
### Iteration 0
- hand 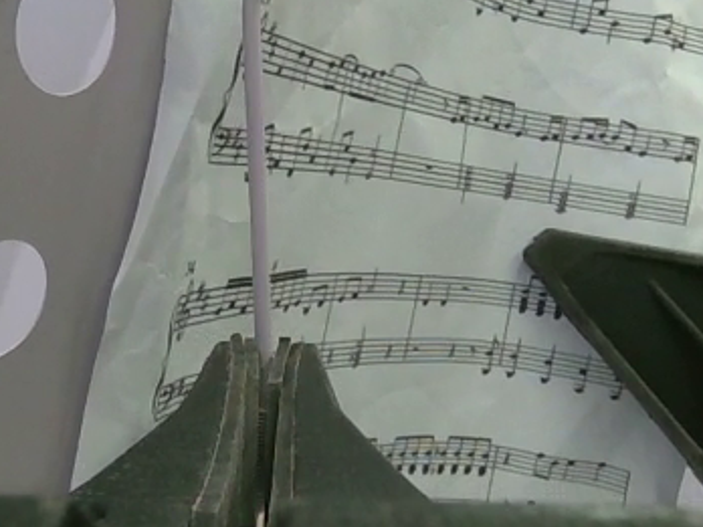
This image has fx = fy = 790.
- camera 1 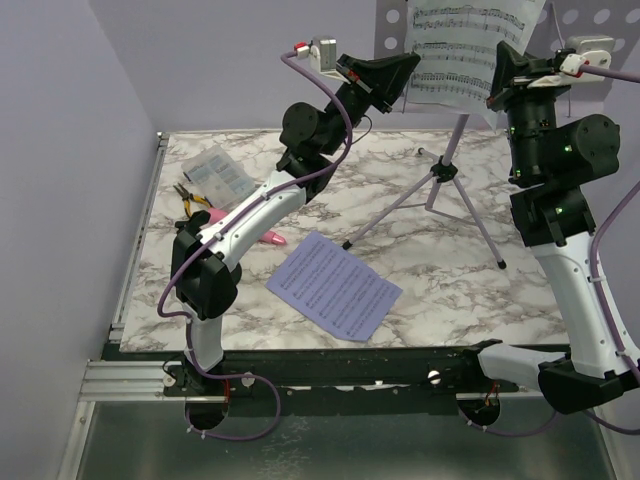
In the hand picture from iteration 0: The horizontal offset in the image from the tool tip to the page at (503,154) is 6.3 cm to the right.

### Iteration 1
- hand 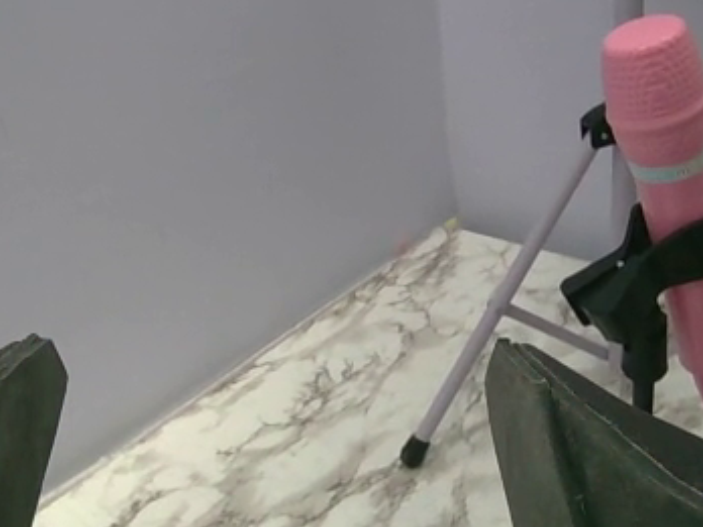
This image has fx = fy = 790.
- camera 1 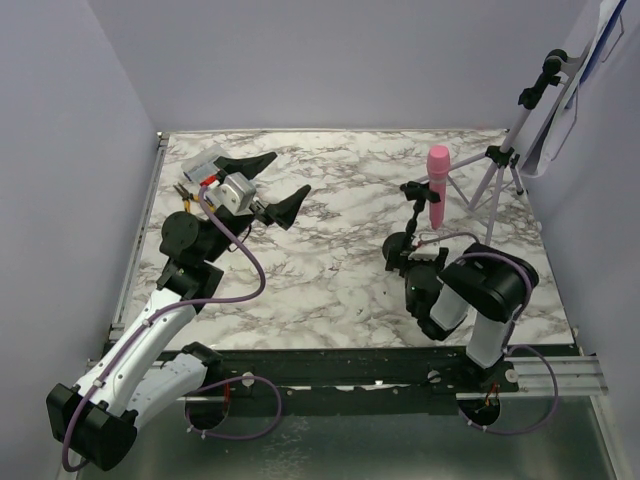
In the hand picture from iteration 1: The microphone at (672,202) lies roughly 29.7 cm from the fingertips.
